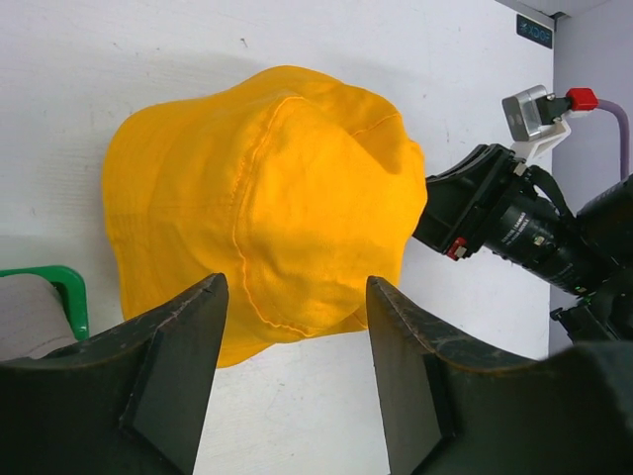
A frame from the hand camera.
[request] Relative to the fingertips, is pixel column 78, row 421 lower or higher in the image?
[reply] lower
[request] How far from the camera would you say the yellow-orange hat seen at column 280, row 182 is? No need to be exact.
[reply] roughly 180 millimetres
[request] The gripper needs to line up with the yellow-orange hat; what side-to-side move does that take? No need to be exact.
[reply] 8 millimetres to the left
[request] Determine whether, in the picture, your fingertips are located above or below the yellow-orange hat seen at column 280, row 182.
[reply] below
